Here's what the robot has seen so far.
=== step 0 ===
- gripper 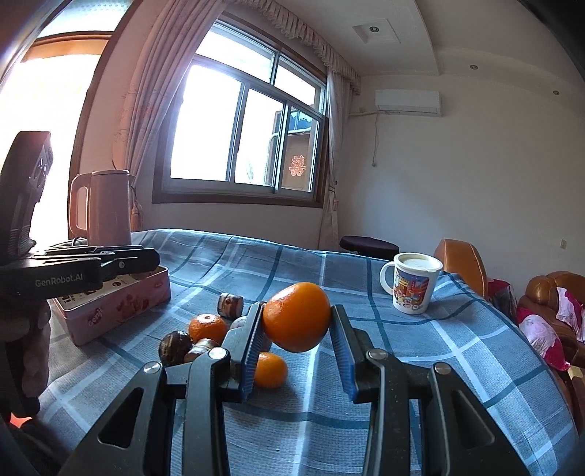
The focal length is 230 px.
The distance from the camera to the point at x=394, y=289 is 0.40 m.
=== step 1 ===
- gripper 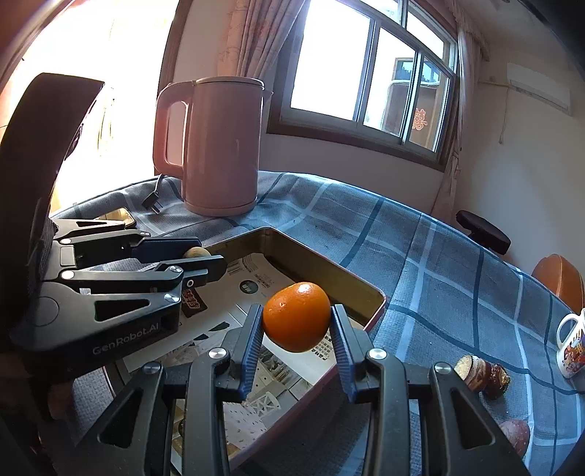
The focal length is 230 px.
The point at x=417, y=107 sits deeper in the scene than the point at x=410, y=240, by 1.10 m.
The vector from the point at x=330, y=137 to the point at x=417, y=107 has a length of 1.06 m.
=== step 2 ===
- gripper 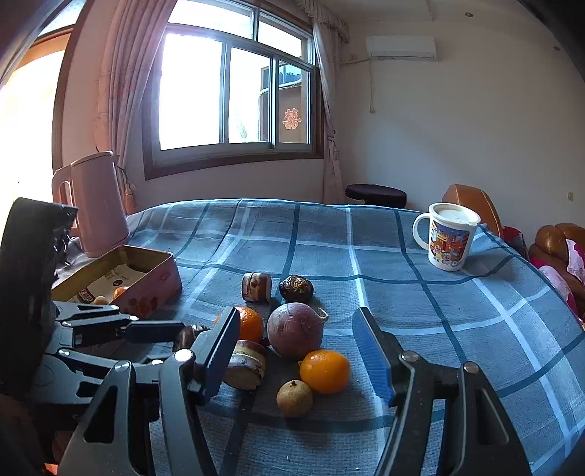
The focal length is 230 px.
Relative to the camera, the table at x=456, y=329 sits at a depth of 0.20 m.
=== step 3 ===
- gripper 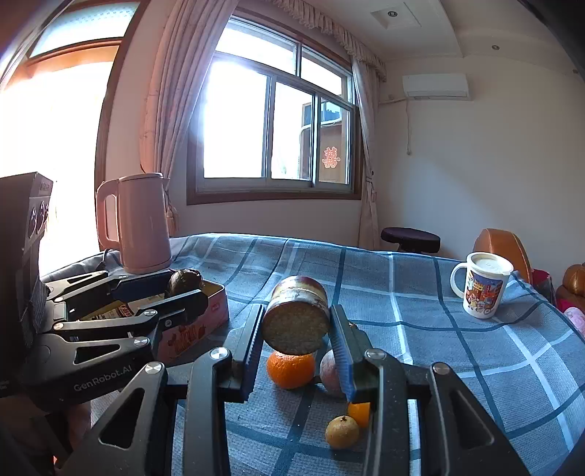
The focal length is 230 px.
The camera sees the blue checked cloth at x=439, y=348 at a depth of 0.23 m.
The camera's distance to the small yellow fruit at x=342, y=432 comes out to 0.12 m.
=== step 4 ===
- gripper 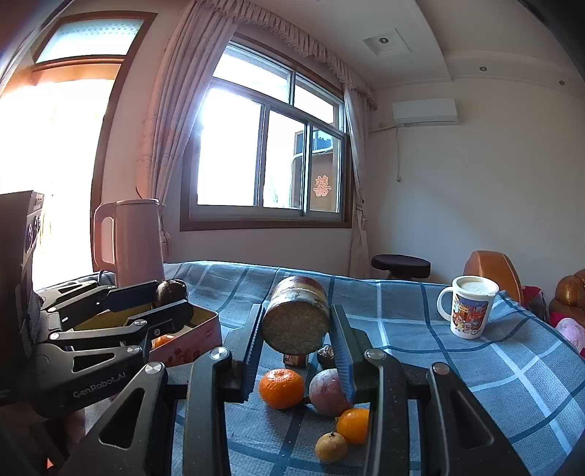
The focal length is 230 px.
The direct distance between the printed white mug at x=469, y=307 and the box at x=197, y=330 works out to 0.42 m.
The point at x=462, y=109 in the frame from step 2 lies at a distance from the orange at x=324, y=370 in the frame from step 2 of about 2.57 m.
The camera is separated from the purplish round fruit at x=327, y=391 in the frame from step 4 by 0.17 m.
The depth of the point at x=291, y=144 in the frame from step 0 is 2.09 m.
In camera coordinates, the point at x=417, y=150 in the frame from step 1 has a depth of 1.60 m.
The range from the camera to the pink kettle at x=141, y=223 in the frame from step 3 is 0.42 m.
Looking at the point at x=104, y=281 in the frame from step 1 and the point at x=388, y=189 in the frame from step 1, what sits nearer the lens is the point at x=104, y=281 in the frame from step 1.
